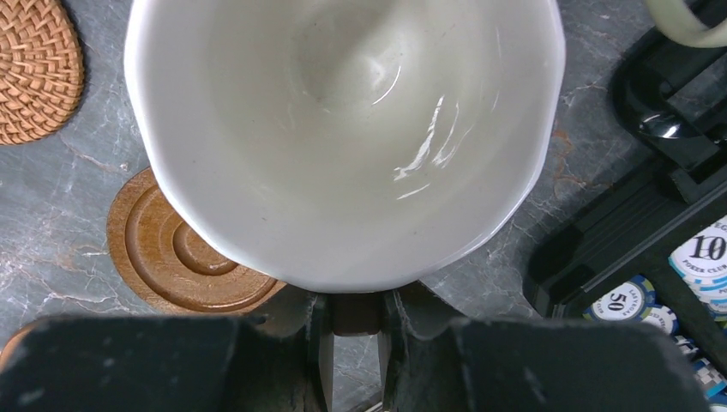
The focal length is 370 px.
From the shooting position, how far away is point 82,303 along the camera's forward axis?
0.778 feet

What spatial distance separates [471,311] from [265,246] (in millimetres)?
207

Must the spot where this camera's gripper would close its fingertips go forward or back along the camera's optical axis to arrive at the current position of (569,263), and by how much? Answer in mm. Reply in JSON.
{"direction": "forward", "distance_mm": 54}

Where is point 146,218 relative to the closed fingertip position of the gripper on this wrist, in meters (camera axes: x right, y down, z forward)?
(-0.119, -0.011, 0.057)

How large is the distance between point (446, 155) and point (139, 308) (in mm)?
234

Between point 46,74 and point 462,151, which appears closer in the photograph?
point 462,151

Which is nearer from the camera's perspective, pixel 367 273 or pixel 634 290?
pixel 367 273

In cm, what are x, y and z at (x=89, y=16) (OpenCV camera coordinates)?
(-13.2, -9.2, 17.8)

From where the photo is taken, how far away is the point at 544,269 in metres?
0.21

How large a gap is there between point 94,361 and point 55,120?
0.705 ft

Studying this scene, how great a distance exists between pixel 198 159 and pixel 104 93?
0.16m

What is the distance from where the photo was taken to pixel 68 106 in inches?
7.37

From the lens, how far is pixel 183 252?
0.718ft

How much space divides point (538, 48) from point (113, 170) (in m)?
0.22

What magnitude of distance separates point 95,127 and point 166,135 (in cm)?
16.4

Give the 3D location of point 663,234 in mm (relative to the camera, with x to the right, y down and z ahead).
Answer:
(147, 13, 179)

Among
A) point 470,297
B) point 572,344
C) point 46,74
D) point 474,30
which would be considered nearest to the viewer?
point 572,344

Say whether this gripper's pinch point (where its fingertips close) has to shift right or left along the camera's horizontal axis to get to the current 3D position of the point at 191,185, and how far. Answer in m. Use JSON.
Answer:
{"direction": "left", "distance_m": 0.034}

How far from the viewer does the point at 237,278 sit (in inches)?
8.90

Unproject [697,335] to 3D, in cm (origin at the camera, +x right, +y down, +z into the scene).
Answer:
(19.5, 7.4, 21.3)

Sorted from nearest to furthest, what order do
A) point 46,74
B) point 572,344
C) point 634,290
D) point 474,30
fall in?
point 572,344 → point 474,30 → point 46,74 → point 634,290

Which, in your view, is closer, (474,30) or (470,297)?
(474,30)

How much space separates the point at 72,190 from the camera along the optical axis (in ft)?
0.69

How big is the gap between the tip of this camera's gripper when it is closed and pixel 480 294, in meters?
0.14

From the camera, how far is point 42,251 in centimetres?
22.2

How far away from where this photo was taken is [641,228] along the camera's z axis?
0.19 m

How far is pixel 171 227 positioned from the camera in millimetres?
211
